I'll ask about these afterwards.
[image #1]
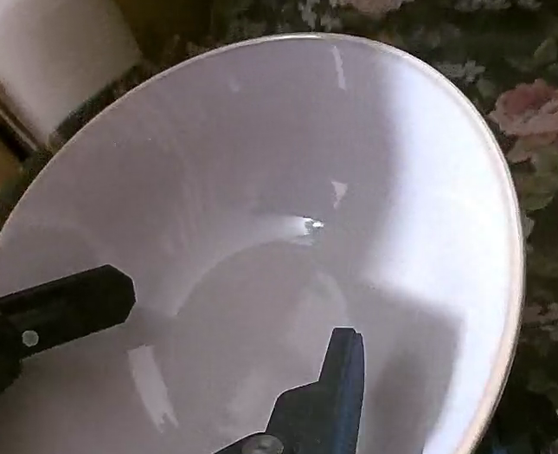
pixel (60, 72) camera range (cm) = 25.1
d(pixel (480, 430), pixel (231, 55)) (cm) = 13.1
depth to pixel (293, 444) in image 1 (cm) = 8.2
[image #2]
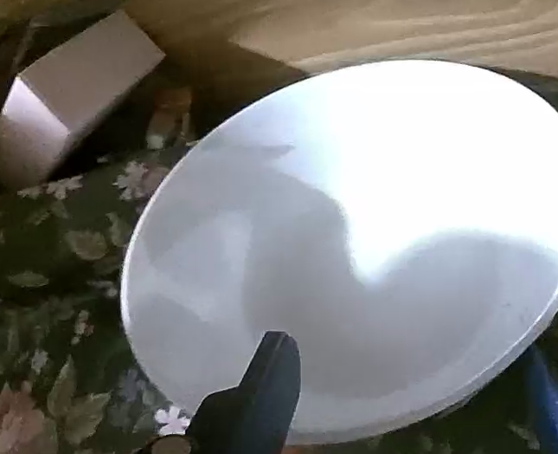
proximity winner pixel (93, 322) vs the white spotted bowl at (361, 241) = white spotted bowl at (361, 241)
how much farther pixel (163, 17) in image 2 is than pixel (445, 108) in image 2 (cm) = 4.9
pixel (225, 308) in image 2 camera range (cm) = 18.7
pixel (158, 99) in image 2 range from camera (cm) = 23.0
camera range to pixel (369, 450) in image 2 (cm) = 15.1
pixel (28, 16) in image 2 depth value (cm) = 24.4
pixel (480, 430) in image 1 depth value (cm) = 7.4
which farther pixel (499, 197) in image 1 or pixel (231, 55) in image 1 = pixel (231, 55) in image 1
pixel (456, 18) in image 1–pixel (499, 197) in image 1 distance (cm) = 19.8
